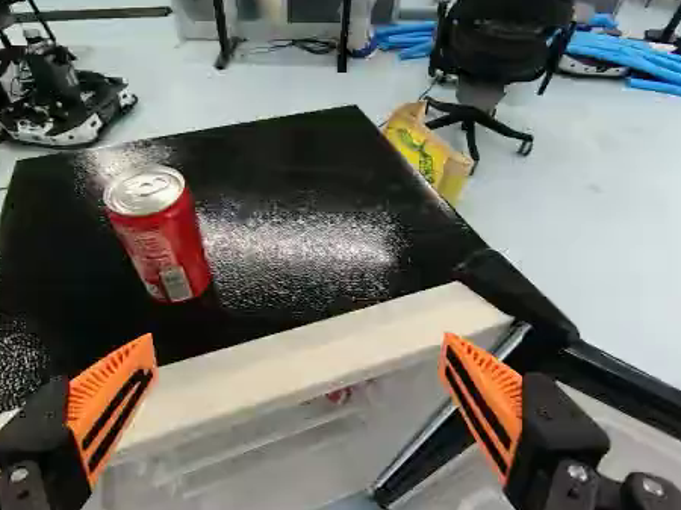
Query: Could you tell me the width of the can at (x=161, y=233)? Reply in plain English.
Result: The span of the can at (x=161, y=233) from edge to edge is 2.2 in.
Query: Of the can at (x=161, y=233) and the fridge at (x=251, y=164), which is a longer way from the camera? Reply in plain English.
Result: Looking at the can at (x=161, y=233) and the fridge at (x=251, y=164), the one further back is the fridge.
Query: Let me check the distance from the can at (x=161, y=233) to the fridge at (x=251, y=164). Reply in plain English.
Result: Measured in 3D, the distance from the can at (x=161, y=233) to the fridge at (x=251, y=164) is 8.9 in.
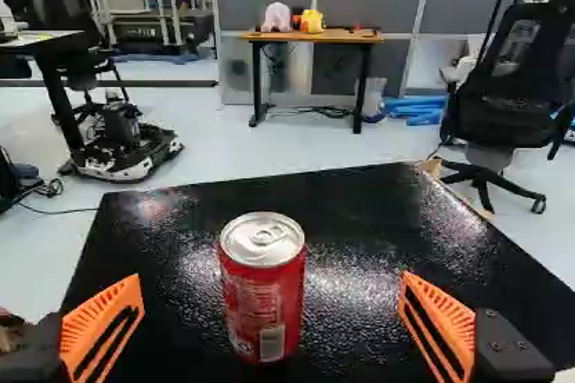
Query: Could you tell me the width of the red drink can at (x=263, y=292)? Reply in plain English.
Result: The span of the red drink can at (x=263, y=292) from edge to edge is 2.1 in.
Query: Of the orange-topped table at (x=308, y=38) and the red drink can at (x=263, y=292), which is a longer way from the camera? Reply in plain English.
Result: Looking at the orange-topped table at (x=308, y=38) and the red drink can at (x=263, y=292), the one further back is the orange-topped table.
Query: Let me check the distance from the orange-topped table at (x=308, y=38) to the black office chair at (x=524, y=73). Reply in plain English.
Result: Measured in 3D, the distance from the orange-topped table at (x=308, y=38) to the black office chair at (x=524, y=73) is 53.7 in.
